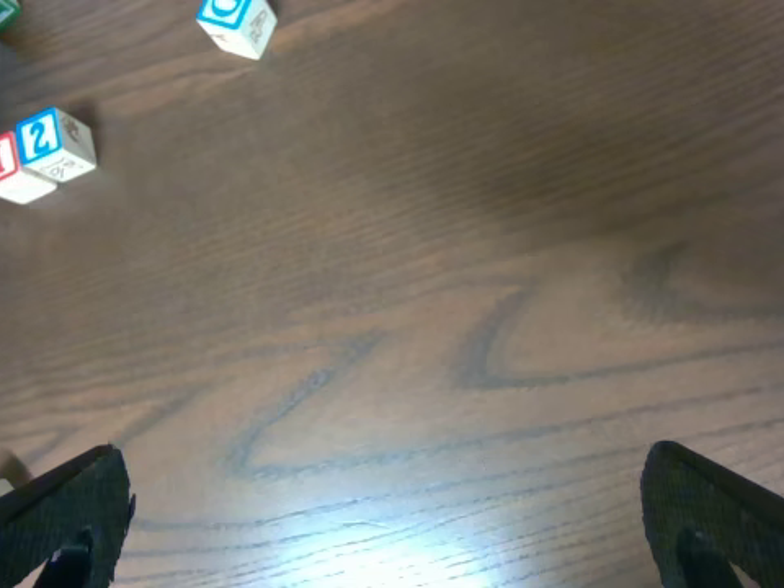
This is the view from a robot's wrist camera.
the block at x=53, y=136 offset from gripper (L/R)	left 19.3 cm
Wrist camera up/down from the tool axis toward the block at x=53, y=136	up
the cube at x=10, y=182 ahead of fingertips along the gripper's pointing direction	24.3 cm
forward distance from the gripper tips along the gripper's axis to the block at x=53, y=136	24.6 cm
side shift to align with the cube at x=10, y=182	left 22.4 cm
